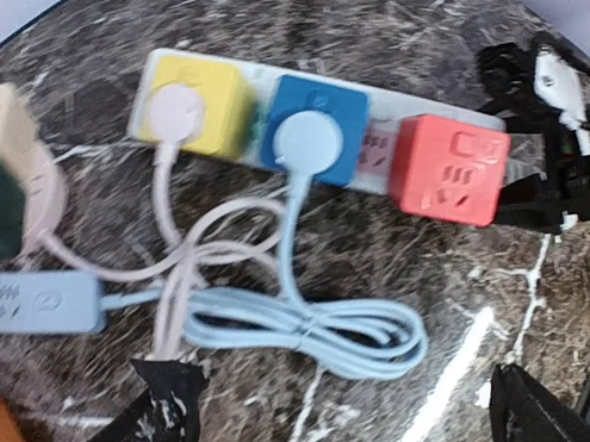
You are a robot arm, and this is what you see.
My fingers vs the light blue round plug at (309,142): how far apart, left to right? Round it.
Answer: 2cm to the left
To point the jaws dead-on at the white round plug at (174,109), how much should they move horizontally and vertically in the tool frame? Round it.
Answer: 11cm to the left and 3cm up
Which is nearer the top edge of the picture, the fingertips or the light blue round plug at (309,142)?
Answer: The light blue round plug at (309,142)
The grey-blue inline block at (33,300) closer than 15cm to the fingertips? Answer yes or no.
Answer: No
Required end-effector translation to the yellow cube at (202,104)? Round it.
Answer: 9cm to the left, 3cm up and 17cm forward
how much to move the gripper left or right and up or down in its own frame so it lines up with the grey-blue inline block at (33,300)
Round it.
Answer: 23cm to the left and 9cm down
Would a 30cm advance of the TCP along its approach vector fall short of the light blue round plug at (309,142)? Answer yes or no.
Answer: No
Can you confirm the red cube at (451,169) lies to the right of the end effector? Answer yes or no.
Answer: Yes
